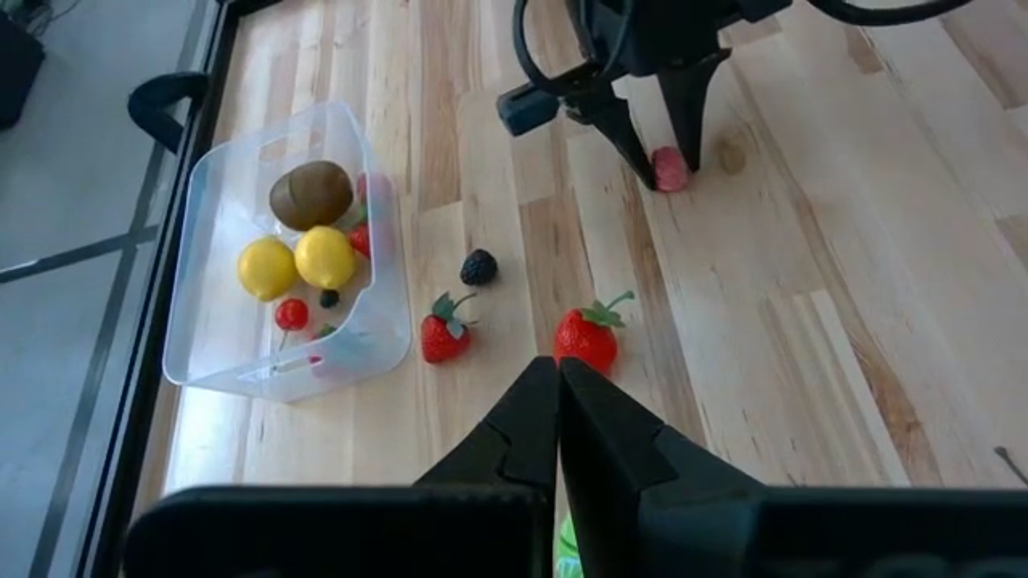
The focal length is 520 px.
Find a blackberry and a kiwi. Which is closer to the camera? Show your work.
Blackberry: at (479, 267), depth ≈ 35.2 cm
Kiwi: at (310, 191), depth ≈ 39.0 cm
Compare the depths: 35.2 < 39.0
Answer: blackberry
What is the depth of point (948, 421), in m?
0.25
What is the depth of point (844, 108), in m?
0.34
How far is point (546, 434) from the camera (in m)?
0.07
